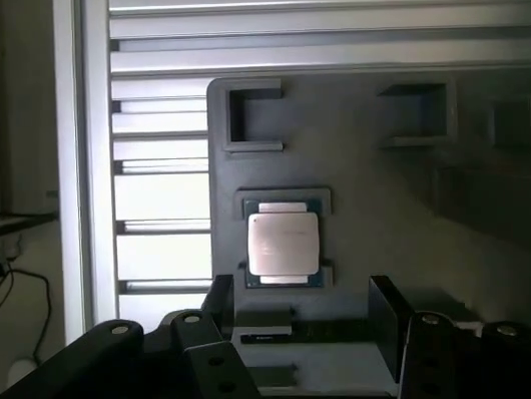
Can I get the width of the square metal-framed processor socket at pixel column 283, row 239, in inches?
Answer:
~1.7 inches.
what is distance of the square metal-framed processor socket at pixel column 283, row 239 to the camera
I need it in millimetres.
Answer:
~233 millimetres.
